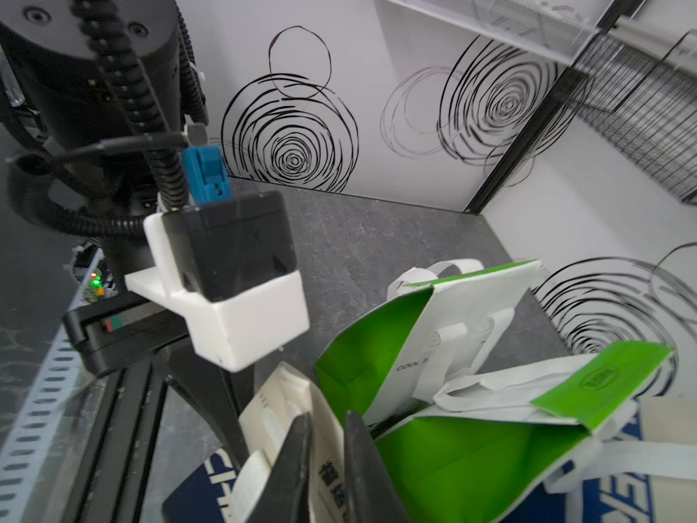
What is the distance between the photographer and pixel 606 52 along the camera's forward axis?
1.831ft

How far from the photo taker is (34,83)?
3.73 inches

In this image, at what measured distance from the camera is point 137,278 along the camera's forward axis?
4.75 inches

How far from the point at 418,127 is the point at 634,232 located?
450 millimetres

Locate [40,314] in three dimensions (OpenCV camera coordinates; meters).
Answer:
(-0.380, 0.061, 0.334)

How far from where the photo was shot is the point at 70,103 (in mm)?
98

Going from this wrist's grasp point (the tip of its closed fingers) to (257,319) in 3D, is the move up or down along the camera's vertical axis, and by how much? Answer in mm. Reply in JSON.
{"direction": "up", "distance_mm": 34}

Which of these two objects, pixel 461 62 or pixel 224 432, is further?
pixel 461 62

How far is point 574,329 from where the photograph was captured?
2.100ft

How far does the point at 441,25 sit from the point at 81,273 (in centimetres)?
71.1

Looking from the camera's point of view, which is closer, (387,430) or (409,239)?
(387,430)

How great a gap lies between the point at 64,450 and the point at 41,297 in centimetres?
18.7

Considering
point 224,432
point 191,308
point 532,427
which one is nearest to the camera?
point 191,308

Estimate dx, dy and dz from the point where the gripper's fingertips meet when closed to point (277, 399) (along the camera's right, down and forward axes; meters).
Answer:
(-0.022, 0.000, 0.018)

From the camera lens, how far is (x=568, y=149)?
2.259 feet

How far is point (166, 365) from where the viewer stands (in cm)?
12.8

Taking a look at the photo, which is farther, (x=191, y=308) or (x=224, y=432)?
(x=224, y=432)

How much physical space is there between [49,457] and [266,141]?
0.584m

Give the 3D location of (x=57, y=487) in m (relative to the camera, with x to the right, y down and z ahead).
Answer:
(-0.274, 0.199, 0.256)

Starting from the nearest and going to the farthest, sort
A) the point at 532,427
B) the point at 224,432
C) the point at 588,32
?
the point at 224,432 → the point at 532,427 → the point at 588,32

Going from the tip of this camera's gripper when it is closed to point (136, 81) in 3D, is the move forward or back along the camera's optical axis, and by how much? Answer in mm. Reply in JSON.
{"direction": "back", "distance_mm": 20}

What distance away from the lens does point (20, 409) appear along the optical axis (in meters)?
0.278

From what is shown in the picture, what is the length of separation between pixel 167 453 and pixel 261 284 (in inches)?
13.03

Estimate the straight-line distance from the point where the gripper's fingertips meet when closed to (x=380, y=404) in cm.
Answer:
21.1

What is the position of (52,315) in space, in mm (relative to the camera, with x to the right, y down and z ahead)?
(-368, 63, 337)

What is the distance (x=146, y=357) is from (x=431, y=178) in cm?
77.8

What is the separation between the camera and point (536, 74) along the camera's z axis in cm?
65.7
